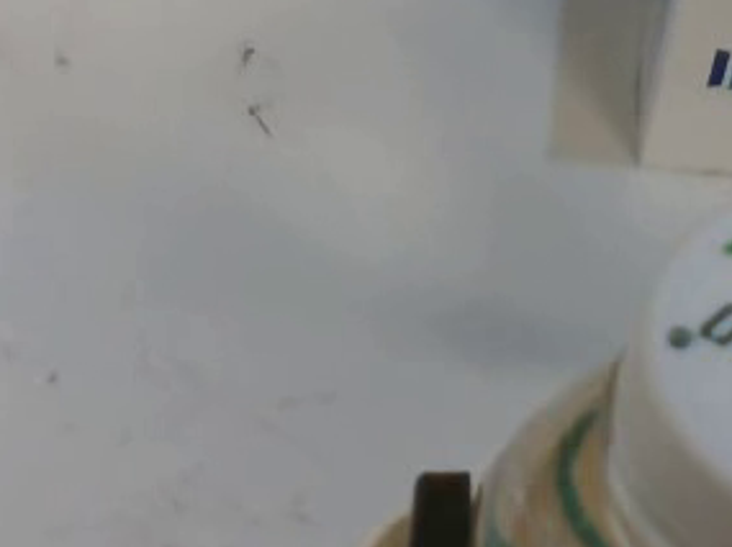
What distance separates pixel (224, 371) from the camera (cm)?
35.0

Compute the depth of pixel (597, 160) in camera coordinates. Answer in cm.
37.4

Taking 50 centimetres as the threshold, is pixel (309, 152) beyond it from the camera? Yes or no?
No.

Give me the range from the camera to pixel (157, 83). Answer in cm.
39.1

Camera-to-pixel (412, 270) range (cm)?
36.1

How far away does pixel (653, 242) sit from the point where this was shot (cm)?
36.2

